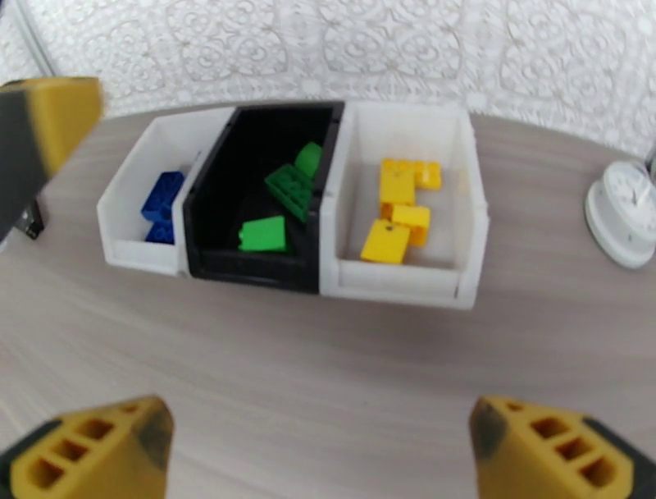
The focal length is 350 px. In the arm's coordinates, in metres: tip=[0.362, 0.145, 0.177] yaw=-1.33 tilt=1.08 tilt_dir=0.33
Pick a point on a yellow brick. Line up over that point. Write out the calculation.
Yellow brick: at (385, 244)
Spot straight below the gripper: (364, 440)
Offset right in the image: about 0.026 m
Offset up in the image: about 0.147 m
Image right, in the arm's axes = (cos(yaw), sin(yaw)) = (cos(-1.33), sin(-1.33)) = (0.238, -0.971)
Image up, in the arm's axes = (-sin(yaw), cos(yaw)) = (0.971, 0.238)
Move = offset right * image right + offset up * image up = 0.026 * (0.238, -0.971) + 0.147 * (0.971, 0.238) = (0.149, 0.010) m
New position = tip + move = (0.362, 0.145) + (0.149, 0.010) = (0.511, 0.155) m
Distance to move = sqrt(0.149^2 + 0.010^2) = 0.149 m
Lined up to begin with (within 0.02 m)? 0.149 >= 0.02, so no
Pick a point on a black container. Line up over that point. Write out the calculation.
Black container: at (262, 137)
Spot straight below the gripper: (364, 440)
Offset right in the image: about -0.089 m
Offset up in the image: about 0.295 m
Image right, in the arm's axes = (cos(yaw), sin(yaw)) = (cos(-1.33), sin(-1.33)) = (0.238, -0.971)
Image up, in the arm's axes = (-sin(yaw), cos(yaw)) = (0.971, 0.238)
Move = offset right * image right + offset up * image up = -0.089 * (0.238, -0.971) + 0.295 * (0.971, 0.238) = (0.265, 0.157) m
New position = tip + move = (0.362, 0.145) + (0.265, 0.157) = (0.627, 0.302) m
Distance to move = sqrt(0.265^2 + 0.157^2) = 0.308 m
Lined up to begin with (within 0.02 m)? 0.308 >= 0.02, so no
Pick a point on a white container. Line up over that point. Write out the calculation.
White container: at (179, 141)
Spot straight below the gripper: (364, 440)
Offset right in the image: about -0.204 m
Offset up in the image: about 0.319 m
Image right, in the arm's axes = (cos(yaw), sin(yaw)) = (cos(-1.33), sin(-1.33)) = (0.238, -0.971)
Image up, in the arm's axes = (-sin(yaw), cos(yaw)) = (0.971, 0.238)
Move = offset right * image right + offset up * image up = -0.204 * (0.238, -0.971) + 0.319 * (0.971, 0.238) = (0.261, 0.274) m
New position = tip + move = (0.362, 0.145) + (0.261, 0.274) = (0.623, 0.419) m
Distance to move = sqrt(0.261^2 + 0.274^2) = 0.378 m
Lined up to begin with (within 0.02 m)? 0.378 >= 0.02, so no
